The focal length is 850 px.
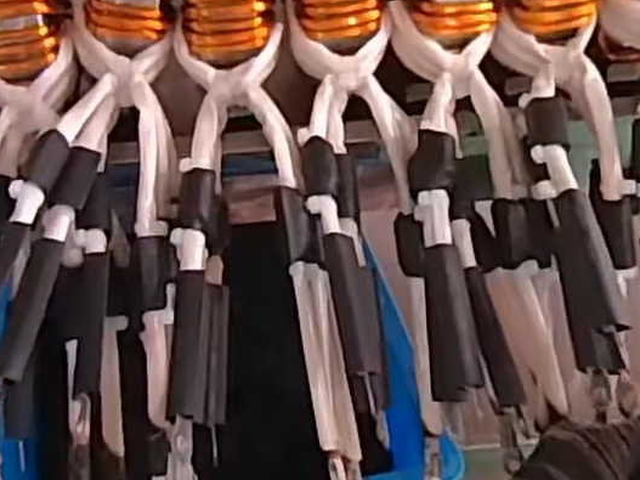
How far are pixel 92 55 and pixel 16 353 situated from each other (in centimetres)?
15.2

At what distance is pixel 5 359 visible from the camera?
316 mm

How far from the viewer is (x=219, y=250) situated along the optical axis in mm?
392

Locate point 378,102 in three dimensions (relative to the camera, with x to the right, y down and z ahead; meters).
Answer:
(0.027, -0.065, 0.397)

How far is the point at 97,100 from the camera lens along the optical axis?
0.378m

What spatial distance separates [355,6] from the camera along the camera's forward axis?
0.397 metres

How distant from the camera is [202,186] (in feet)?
1.196

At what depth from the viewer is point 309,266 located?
371 millimetres

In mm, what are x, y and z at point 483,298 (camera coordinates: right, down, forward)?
(71, 25, 384)

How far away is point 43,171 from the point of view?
13.52 inches

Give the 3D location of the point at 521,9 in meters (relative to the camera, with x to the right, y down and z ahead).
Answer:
(0.095, -0.110, 0.406)

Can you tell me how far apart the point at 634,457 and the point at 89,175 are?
0.850 feet

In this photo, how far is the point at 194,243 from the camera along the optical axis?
35.6 centimetres

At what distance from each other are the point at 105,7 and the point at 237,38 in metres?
0.064

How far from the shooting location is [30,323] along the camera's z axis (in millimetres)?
321
